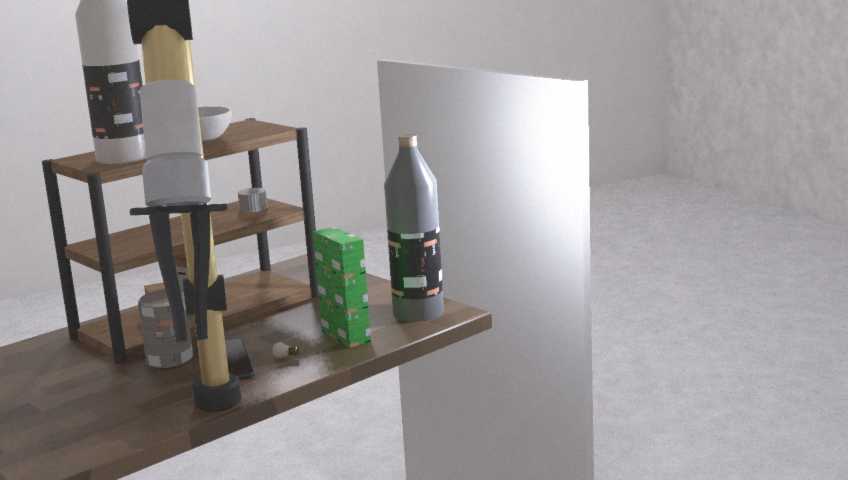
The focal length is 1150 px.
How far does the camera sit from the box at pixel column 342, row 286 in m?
1.83 m

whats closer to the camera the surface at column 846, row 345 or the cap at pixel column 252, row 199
The cap at pixel column 252, row 199

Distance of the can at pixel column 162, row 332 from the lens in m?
1.79 m

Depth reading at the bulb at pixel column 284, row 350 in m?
1.81 m

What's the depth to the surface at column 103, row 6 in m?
1.76 m

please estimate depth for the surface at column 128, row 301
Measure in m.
4.51 m

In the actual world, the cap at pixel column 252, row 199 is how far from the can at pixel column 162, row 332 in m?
0.35 m

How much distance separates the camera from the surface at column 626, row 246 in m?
4.81 m

